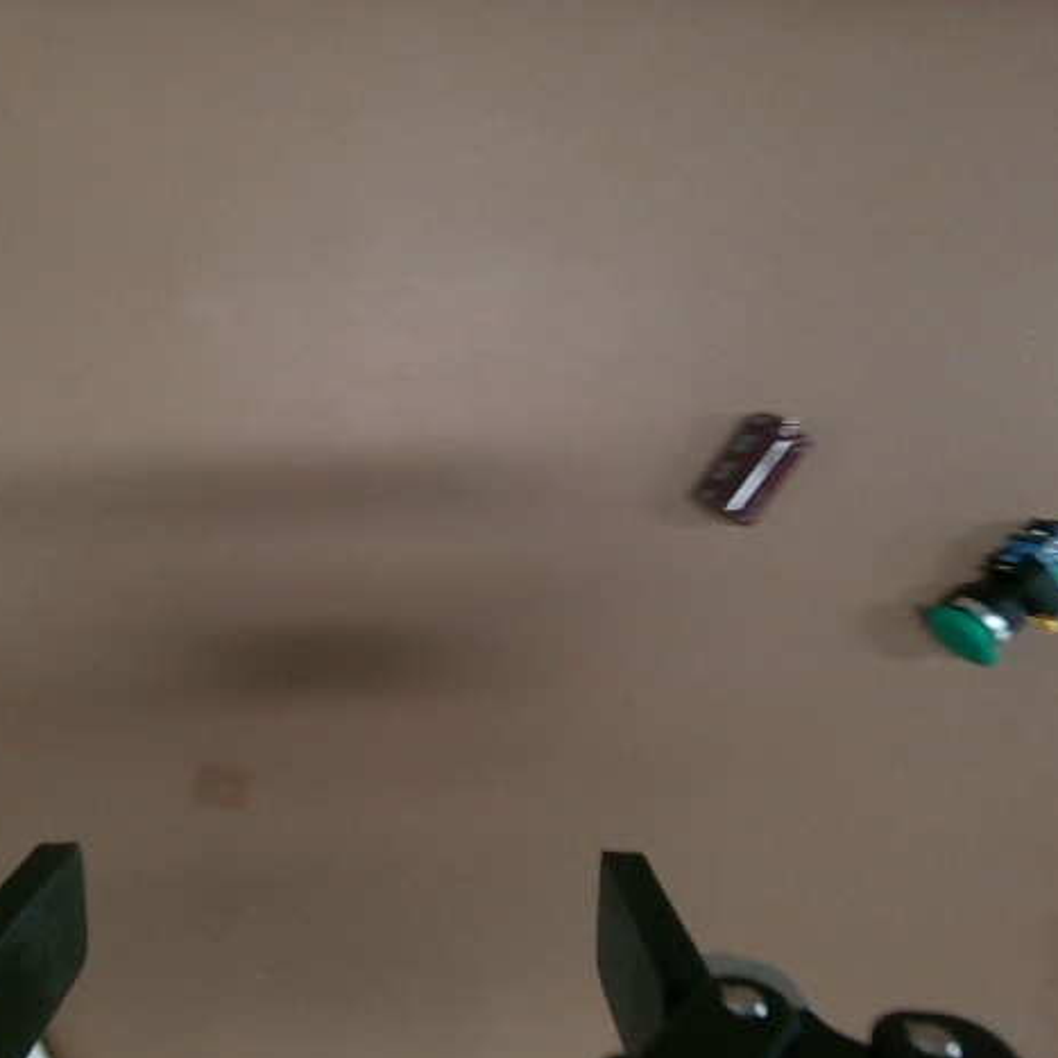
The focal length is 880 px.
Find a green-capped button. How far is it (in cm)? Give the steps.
Location: (1002, 603)
Edge pixels: (988, 558), (1051, 629)
Size in the image = sqrt((1051 - 988)^2 + (629 - 558)^2) = 95 px
Actual size: about 4.5 cm
Distance = focal length * actual size / size in the image = 880 * 4.5 / 95 = 41.7 cm
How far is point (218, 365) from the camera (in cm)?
43.3
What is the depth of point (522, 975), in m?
0.493
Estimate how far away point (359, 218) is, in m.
0.421
